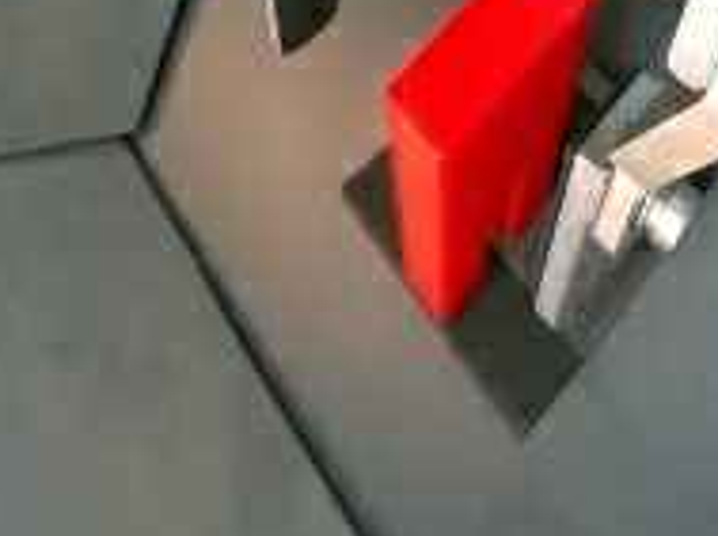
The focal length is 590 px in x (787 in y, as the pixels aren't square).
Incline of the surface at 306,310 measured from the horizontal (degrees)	0 deg
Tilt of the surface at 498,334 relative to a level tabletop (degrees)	50 deg
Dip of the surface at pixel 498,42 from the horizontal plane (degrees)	40 deg
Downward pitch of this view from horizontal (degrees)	53 deg
